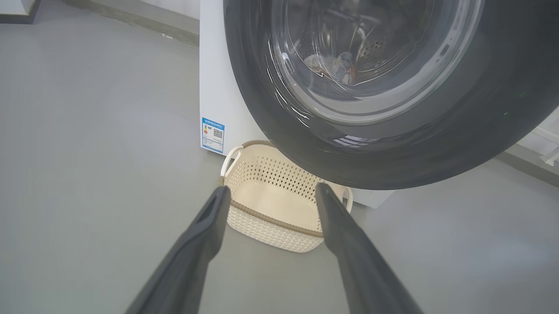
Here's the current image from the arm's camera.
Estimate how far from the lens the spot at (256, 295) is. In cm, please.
roughly 40.6 centimeters

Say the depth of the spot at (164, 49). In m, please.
roughly 1.020 meters

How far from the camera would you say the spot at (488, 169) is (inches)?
roughly 42.4 inches

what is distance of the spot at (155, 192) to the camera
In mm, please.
roughly 512 millimeters

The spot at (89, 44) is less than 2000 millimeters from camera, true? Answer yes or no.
yes

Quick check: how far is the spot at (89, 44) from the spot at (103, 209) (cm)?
roughly 89.0 centimeters

